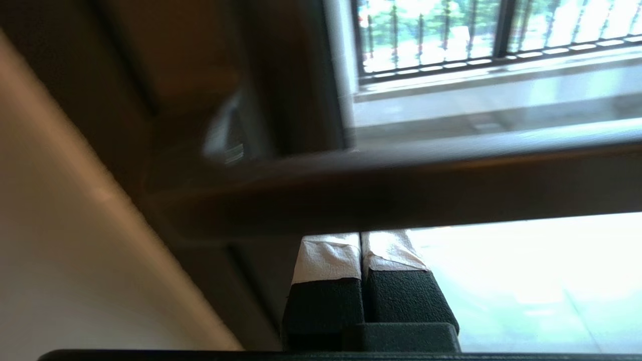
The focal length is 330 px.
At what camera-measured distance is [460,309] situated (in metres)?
1.142

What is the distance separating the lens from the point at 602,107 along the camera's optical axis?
1921 millimetres

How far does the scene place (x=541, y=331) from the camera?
106.3 cm

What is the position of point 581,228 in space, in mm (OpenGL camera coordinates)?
(1092, -177, -1347)

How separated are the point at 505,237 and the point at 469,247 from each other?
0.550 feet

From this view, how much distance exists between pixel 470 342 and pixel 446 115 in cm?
142.8

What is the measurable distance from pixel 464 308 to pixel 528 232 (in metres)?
0.499

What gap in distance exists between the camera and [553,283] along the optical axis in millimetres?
1187

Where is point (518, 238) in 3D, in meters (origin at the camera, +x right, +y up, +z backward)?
(0.827, -0.217, -1.351)

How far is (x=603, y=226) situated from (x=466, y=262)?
613mm

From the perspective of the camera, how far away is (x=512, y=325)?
1.086 metres

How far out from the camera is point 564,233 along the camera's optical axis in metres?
1.350

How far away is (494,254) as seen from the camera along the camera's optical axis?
4.287 ft

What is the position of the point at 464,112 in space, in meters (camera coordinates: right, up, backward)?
(0.903, 0.464, -2.032)

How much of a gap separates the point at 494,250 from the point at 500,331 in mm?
346

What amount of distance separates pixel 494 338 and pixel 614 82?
1759mm

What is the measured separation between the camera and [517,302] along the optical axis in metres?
1.148

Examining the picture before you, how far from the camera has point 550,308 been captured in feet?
3.669
